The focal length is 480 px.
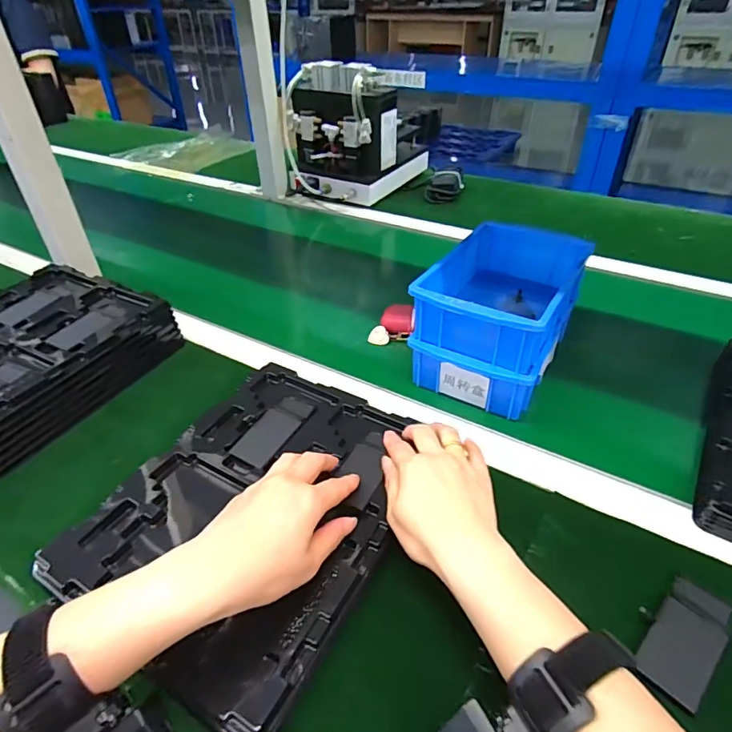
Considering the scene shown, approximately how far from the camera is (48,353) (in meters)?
0.494

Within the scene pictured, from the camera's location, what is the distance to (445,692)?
0.308m

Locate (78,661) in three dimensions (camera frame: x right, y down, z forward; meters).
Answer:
(-0.140, 0.144, 0.235)

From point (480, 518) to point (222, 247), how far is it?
91.3 cm

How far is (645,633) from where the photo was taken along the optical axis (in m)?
0.328

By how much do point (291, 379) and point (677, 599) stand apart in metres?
0.377

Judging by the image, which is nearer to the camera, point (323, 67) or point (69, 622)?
point (69, 622)

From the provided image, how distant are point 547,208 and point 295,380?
2.457ft

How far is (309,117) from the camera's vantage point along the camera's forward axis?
0.931 metres

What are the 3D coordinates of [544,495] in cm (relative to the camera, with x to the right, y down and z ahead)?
(15.5, 11.2, 41.9)

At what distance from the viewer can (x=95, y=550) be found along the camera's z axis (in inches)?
14.19

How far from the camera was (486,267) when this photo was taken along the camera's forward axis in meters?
0.603

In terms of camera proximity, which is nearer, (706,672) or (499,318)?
(706,672)

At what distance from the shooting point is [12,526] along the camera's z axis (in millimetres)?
407

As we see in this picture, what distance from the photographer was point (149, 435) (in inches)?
19.16

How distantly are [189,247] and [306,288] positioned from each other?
266 millimetres

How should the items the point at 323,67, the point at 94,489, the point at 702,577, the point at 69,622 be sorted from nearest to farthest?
the point at 69,622 → the point at 702,577 → the point at 94,489 → the point at 323,67

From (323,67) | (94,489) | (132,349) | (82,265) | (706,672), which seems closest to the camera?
(706,672)

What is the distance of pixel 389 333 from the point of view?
0.605 metres

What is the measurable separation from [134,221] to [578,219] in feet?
2.962

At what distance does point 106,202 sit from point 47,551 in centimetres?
78.5

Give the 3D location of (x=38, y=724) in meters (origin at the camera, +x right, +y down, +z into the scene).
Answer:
(-0.151, 0.165, 0.222)
